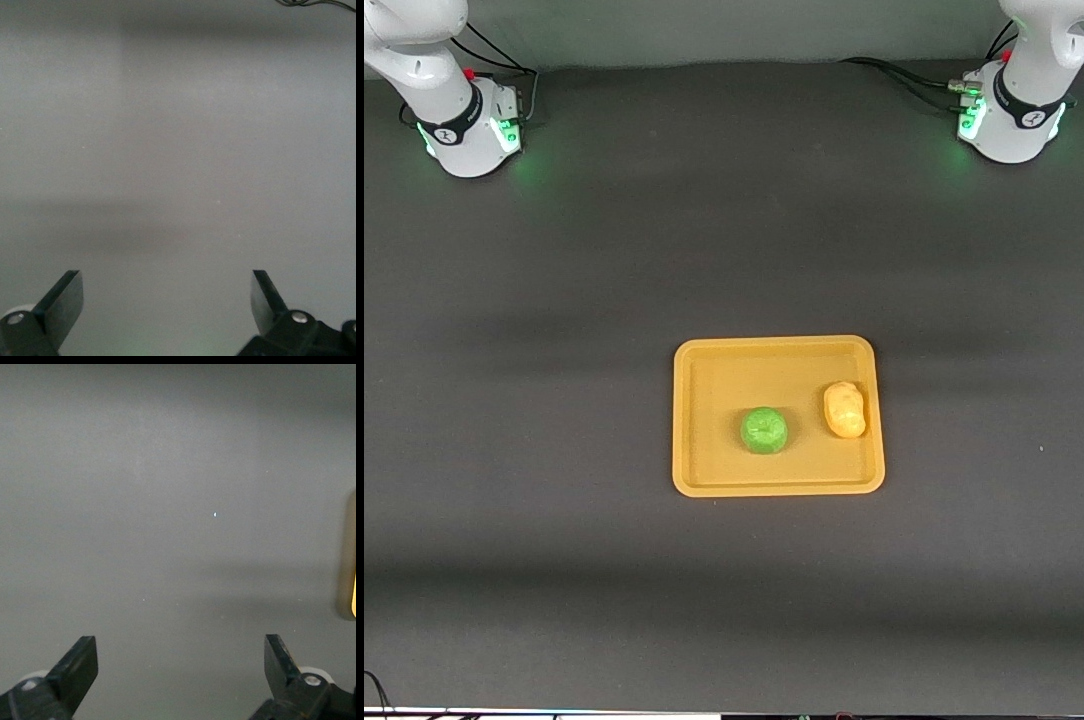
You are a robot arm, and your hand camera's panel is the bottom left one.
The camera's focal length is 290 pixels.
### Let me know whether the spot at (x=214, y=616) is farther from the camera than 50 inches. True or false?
False

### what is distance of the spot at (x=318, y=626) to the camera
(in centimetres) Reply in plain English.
In this image, the depth of the spot at (x=318, y=626) is roughly 55.4 centimetres.

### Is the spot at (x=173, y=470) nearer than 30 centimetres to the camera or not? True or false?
False

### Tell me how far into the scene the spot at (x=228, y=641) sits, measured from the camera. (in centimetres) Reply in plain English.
The distance between the lens and the spot at (x=228, y=641) is 57.8 centimetres.

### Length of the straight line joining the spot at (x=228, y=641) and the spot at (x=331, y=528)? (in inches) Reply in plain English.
The spot at (x=228, y=641) and the spot at (x=331, y=528) sit about 11.9 inches from each other.

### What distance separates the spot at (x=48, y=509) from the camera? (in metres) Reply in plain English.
The z-distance from the camera to the spot at (x=48, y=509) is 0.569 metres.

